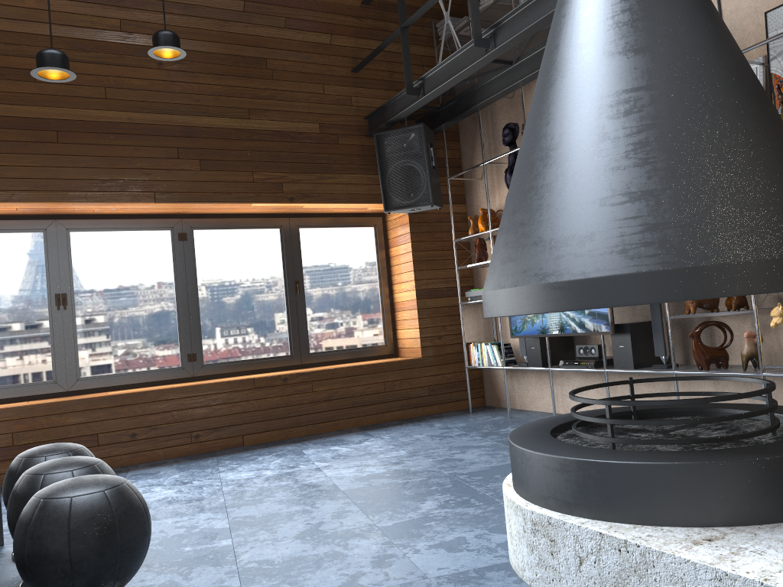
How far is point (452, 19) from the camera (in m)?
6.189
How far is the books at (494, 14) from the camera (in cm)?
568.0
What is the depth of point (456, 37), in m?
6.188
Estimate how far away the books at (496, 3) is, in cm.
567.5
